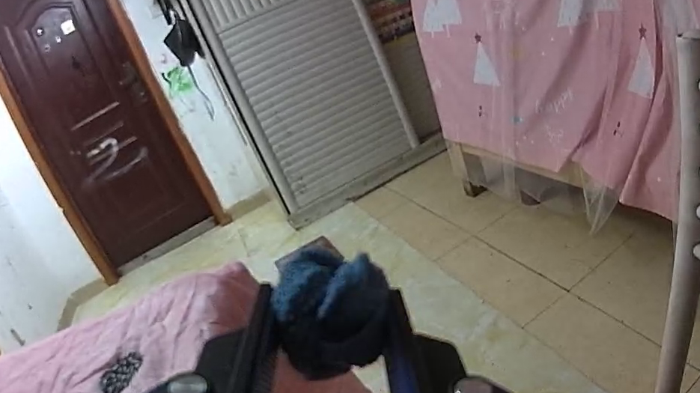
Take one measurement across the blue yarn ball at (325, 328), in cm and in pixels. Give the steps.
Actual size ≈ 3.2 cm
Opposite edges: (319, 378), (336, 253)
Size in the image = √((336 - 319)² + (378 - 253)²) = 126 px
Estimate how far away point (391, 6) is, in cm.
221.3
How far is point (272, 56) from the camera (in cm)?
205.4
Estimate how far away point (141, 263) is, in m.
2.732
